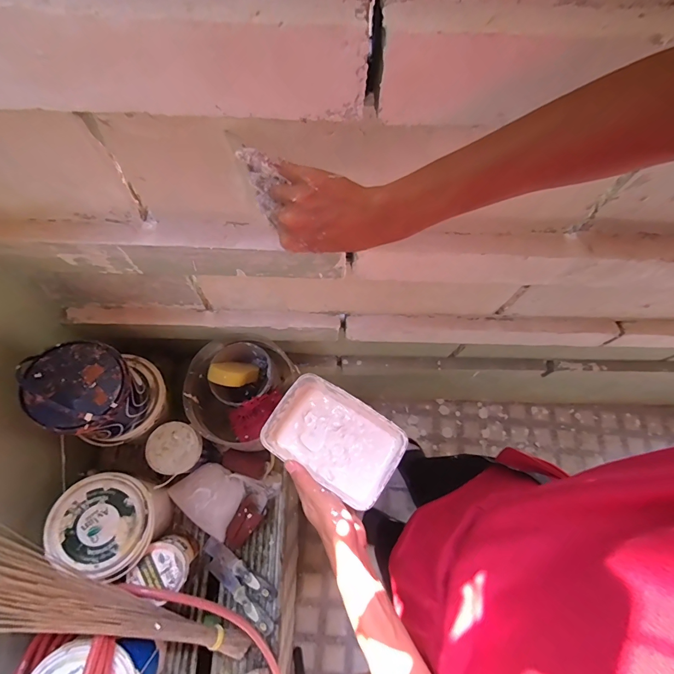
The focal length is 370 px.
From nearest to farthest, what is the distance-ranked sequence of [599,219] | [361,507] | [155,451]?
[361,507], [599,219], [155,451]

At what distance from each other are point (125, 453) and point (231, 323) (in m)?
0.47

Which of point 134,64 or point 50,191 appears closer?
point 134,64

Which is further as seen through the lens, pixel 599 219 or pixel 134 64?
pixel 599 219

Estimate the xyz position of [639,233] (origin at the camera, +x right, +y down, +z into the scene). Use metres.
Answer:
(0.456, -0.157, 0.553)

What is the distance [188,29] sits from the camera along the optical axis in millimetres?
266

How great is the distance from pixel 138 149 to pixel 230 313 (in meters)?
0.41

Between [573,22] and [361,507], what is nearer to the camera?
[573,22]

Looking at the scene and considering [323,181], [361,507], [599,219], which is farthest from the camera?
[599,219]

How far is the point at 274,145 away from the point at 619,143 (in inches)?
12.32

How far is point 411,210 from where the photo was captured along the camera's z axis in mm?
329

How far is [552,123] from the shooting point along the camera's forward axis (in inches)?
11.13

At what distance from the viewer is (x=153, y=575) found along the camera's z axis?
0.72 metres

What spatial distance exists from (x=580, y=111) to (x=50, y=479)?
0.99m

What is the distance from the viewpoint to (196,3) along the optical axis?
27.1cm

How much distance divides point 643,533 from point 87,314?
0.94 metres

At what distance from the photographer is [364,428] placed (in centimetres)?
51.4

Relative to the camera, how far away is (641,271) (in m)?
0.56

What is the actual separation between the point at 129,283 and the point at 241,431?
1.272 feet

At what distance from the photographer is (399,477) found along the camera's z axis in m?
1.47

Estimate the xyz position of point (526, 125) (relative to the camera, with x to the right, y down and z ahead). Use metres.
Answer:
(0.150, -0.167, 0.289)

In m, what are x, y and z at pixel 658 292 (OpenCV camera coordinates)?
(0.580, -0.079, 0.660)

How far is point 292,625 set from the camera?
1274 millimetres
